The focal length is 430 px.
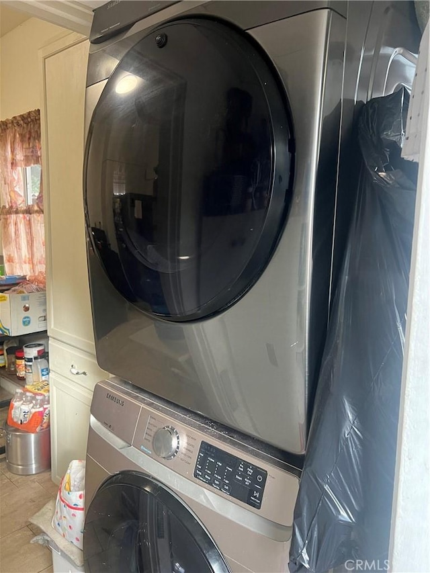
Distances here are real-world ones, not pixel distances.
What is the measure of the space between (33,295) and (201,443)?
6.26 feet

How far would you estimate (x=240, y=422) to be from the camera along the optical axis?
0.84 m

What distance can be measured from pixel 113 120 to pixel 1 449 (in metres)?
2.09

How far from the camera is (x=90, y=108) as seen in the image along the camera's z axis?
1083mm

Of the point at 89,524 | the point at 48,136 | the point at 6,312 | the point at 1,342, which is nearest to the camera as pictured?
the point at 89,524

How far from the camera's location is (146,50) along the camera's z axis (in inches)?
35.6

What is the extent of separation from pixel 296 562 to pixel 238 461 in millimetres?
189

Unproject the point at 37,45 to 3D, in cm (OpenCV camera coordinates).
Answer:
(-104, -142, 254)

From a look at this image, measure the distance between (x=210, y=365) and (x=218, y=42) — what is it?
1.96 feet

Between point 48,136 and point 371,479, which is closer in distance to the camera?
point 371,479

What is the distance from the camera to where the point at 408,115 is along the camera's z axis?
0.51 m

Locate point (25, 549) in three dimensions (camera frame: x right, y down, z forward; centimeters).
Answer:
(-76, 106, 174)

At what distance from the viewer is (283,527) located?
0.75 m

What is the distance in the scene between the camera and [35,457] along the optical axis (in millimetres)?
2174

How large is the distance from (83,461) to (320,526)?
97cm

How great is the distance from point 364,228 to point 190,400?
19.8 inches

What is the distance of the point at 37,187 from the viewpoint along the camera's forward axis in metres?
2.59

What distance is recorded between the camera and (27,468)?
217cm

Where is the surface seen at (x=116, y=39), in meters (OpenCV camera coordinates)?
(-0.23, -0.59, 1.03)

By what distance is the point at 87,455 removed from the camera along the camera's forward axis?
1.17 meters

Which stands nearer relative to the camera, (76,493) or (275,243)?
(275,243)

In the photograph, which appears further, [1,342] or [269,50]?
[1,342]

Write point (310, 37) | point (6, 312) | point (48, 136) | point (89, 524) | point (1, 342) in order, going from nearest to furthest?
point (310, 37), point (89, 524), point (48, 136), point (6, 312), point (1, 342)
